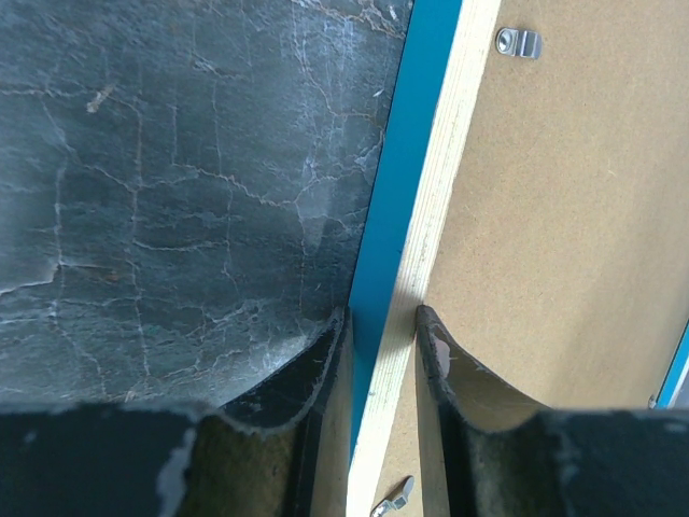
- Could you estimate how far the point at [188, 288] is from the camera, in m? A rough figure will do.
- About 0.12m.
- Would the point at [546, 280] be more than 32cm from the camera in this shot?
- No.
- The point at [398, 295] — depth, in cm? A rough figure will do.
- Roughly 14cm.
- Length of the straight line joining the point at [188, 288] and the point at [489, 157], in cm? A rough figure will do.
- Best guess: 10cm.
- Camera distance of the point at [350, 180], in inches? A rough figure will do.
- Its depth is about 5in.
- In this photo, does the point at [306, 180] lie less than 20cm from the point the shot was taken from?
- Yes.
